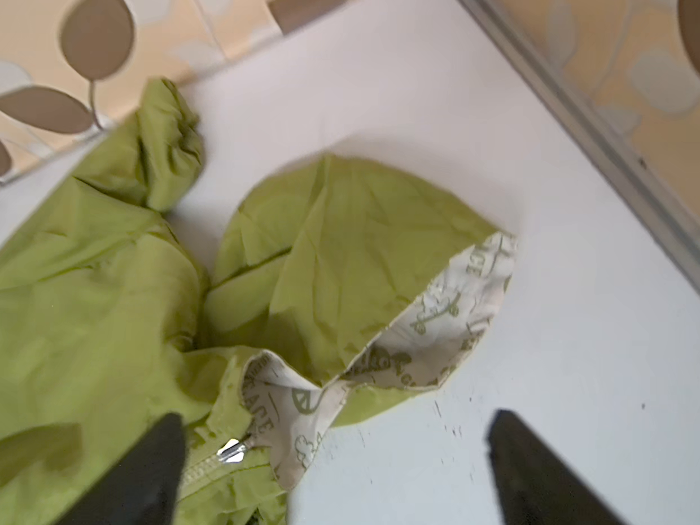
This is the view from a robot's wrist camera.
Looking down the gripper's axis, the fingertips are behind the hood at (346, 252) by 18.8 cm.
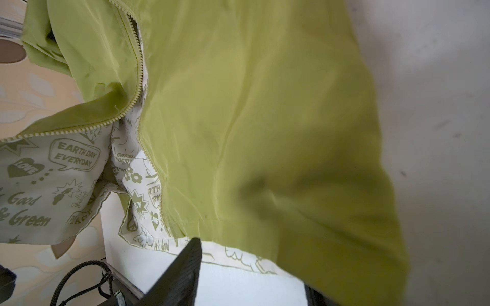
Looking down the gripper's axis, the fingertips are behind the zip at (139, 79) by 19.4 cm.
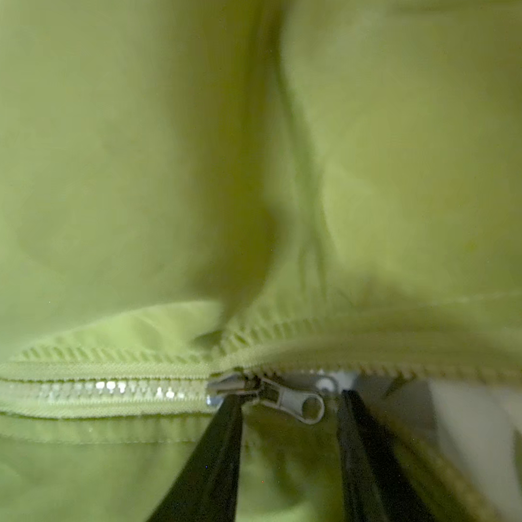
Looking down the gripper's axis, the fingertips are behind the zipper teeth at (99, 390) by 0.8 cm.
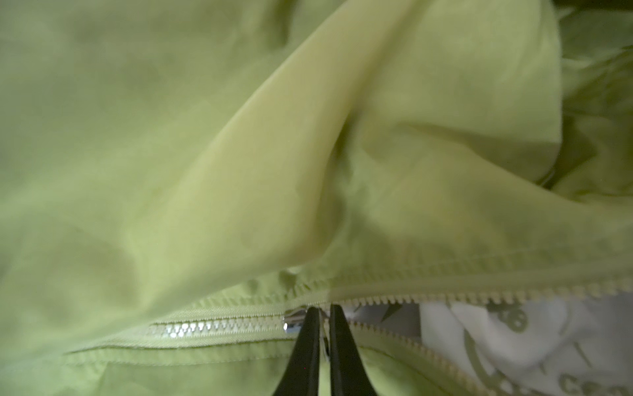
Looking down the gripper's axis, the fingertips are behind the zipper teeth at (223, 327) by 0.5 cm.
